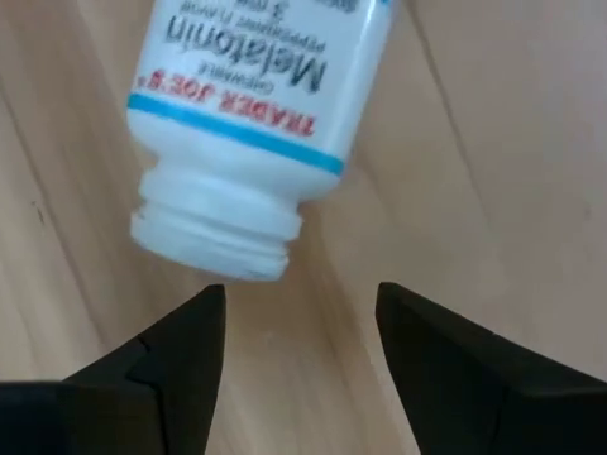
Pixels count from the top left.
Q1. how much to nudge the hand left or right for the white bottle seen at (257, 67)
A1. Left: 11 millimetres

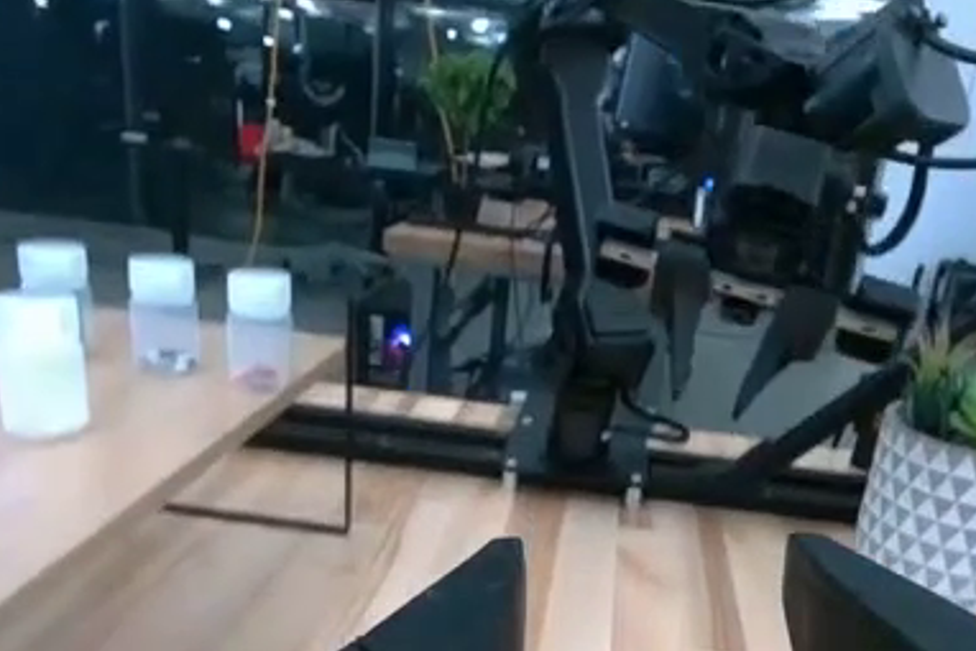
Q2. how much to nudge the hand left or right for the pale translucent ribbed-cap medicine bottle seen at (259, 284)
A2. Left: 182 millimetres

